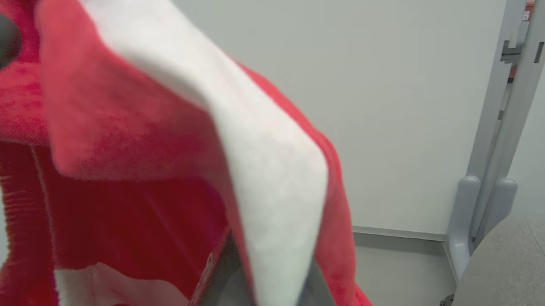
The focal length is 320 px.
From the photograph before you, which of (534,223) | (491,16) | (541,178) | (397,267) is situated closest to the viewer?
(534,223)

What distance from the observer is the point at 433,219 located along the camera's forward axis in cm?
72.1

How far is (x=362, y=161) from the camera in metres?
0.707

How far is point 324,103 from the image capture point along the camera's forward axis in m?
0.678

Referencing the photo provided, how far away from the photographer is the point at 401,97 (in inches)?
25.16

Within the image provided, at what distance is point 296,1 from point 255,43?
0.355 ft

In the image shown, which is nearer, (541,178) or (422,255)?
(541,178)

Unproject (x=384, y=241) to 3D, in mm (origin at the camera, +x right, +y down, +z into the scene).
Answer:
(289, 230, 824)

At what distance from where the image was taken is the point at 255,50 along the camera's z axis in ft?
2.191

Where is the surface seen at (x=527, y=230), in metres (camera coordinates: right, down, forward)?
(0.302, 0.092, 0.380)

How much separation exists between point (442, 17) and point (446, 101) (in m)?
0.148

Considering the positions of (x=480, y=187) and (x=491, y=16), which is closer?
(x=491, y=16)

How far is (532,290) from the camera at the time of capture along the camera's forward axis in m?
0.316

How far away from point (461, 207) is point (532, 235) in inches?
12.94

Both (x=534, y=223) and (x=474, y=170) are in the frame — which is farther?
(x=474, y=170)

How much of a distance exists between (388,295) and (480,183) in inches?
11.65

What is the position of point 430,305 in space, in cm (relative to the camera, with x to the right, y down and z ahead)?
(32.3, 31.1, 64.2)

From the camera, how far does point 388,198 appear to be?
72.7 centimetres

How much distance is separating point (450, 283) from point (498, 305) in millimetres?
384

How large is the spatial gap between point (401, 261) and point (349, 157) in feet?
0.950

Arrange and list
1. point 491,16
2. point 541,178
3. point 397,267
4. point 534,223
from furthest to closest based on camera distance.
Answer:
point 397,267 > point 541,178 > point 491,16 > point 534,223

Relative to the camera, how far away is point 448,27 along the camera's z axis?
57.7cm

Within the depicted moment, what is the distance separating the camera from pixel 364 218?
761 mm
